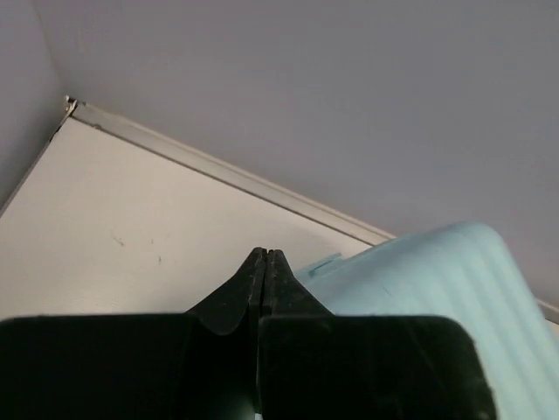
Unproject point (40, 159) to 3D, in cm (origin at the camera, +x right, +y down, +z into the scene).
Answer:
(-30.2, -6.9, 42.4)

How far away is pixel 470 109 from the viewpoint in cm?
30.5

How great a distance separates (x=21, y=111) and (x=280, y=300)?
0.445 metres

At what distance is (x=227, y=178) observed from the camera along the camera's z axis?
512 mm

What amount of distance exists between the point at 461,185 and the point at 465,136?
0.093 m

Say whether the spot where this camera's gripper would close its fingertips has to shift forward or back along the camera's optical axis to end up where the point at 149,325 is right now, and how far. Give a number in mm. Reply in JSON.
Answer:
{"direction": "back", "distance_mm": 116}

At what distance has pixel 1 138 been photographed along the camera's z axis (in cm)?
37.4

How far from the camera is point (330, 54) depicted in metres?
0.292

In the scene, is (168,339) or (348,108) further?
(348,108)

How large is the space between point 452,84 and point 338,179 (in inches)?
8.06

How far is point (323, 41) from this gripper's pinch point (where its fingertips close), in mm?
212

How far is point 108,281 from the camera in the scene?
0.410 metres

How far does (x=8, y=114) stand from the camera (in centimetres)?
36.8

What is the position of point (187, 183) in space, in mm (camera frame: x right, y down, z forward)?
(-134, -45, 485)

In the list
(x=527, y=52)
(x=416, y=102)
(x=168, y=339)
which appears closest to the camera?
(x=168, y=339)

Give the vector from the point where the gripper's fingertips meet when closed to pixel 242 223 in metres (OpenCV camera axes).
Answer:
(-0.051, -0.004, 0.347)

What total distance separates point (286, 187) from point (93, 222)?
0.272 meters

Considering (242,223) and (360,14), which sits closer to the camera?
(360,14)

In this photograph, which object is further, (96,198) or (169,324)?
(96,198)

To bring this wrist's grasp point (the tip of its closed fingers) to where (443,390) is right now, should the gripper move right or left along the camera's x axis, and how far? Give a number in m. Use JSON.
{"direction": "right", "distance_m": 0.020}

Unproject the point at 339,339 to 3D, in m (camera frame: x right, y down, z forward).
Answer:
(0.005, 0.012, 0.032)

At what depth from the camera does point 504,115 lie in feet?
0.986

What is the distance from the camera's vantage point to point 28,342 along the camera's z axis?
3.2 centimetres

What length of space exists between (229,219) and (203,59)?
22.2 cm

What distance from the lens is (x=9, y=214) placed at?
394 mm

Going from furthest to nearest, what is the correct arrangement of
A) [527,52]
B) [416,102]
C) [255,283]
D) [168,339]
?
[416,102]
[527,52]
[255,283]
[168,339]

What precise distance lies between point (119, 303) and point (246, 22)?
336mm
